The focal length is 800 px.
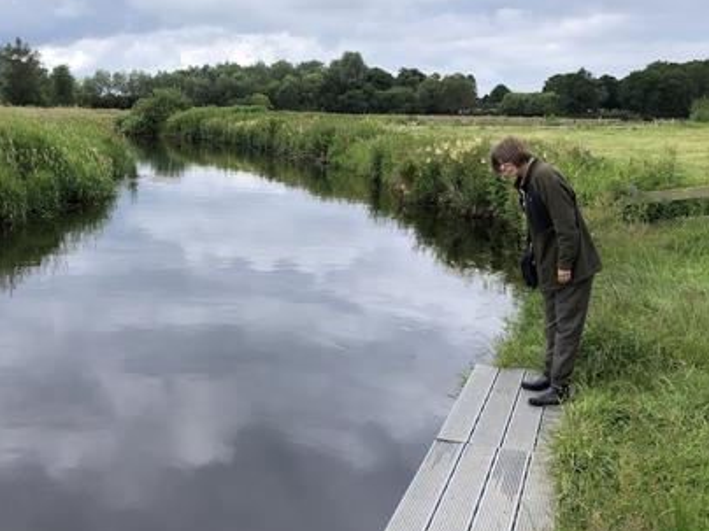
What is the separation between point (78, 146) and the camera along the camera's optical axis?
2241 centimetres

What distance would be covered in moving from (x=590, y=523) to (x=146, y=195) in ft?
73.3

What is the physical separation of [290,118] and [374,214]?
31.1 meters

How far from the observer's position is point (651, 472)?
16.5 feet

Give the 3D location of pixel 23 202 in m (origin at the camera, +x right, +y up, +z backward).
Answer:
(-7.48, 1.43, -17.50)

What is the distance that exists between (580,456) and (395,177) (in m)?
21.2

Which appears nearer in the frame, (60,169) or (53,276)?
(53,276)

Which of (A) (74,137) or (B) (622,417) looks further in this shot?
(A) (74,137)

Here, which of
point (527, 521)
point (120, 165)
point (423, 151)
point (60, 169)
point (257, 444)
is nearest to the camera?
point (527, 521)

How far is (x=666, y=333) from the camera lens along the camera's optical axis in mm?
7822

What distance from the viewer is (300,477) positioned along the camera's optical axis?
6.68 m

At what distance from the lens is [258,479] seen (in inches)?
261

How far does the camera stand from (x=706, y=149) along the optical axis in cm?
2628

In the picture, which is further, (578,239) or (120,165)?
(120,165)

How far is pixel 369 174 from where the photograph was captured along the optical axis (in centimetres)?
3147

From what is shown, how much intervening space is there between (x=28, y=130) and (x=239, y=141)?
35.9m

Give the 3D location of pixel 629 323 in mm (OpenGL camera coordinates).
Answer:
(2656, -559, -8045)

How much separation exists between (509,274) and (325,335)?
5174 mm

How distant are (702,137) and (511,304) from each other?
2422 cm

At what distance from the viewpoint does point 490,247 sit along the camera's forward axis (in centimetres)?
1724

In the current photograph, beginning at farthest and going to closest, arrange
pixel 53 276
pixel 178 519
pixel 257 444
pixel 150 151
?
1. pixel 150 151
2. pixel 53 276
3. pixel 257 444
4. pixel 178 519

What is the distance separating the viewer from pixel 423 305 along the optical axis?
1240 centimetres

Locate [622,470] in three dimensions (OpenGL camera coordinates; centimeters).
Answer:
(159, -123, -497)
